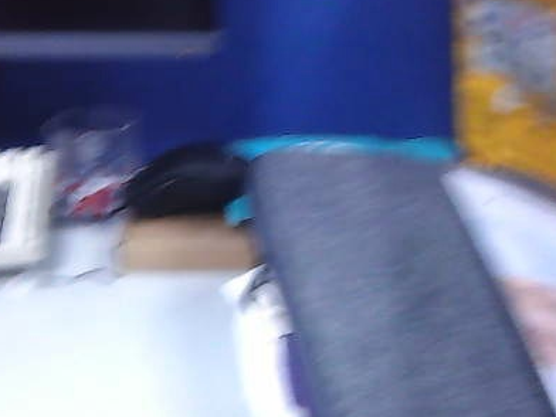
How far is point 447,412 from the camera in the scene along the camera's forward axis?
0.947 feet

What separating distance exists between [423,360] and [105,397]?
0.210 meters

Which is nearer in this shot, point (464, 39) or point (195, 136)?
point (464, 39)

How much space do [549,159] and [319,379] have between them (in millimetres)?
329

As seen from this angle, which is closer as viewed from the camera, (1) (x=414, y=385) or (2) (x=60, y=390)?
(1) (x=414, y=385)

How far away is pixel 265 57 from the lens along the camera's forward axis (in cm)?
63.4

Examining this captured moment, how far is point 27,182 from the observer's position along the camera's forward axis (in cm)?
56.1

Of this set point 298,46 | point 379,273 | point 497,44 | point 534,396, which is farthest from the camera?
point 298,46

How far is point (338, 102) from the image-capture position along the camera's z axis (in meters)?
0.664

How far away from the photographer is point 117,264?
54.7 cm

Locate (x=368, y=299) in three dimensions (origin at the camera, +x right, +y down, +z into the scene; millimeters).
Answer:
(48, 49, 347)

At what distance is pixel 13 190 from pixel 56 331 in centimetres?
14.9

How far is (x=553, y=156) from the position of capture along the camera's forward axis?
52.8 cm

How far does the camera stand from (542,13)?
47.5 cm

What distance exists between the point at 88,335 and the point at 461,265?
0.868 ft

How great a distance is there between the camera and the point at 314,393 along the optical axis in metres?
0.302

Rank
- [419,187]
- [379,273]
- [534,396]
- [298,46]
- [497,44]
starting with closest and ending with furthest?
[534,396] → [379,273] → [419,187] → [497,44] → [298,46]

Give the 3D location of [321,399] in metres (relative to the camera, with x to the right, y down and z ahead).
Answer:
(0.020, 0.087, 0.295)

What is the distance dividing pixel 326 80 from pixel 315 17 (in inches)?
2.52

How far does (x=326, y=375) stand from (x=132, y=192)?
0.306 m

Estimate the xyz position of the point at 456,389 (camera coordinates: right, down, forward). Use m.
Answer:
(0.082, 0.083, 0.300)

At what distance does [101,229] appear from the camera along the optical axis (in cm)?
60.3

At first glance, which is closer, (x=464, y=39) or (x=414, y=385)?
(x=414, y=385)
